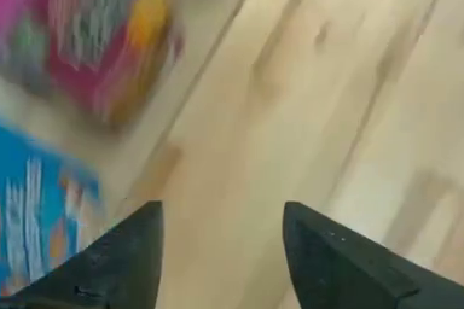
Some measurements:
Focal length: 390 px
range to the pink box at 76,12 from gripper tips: 104 millimetres
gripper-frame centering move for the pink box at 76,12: 55 millimetres to the left, 54 millimetres up
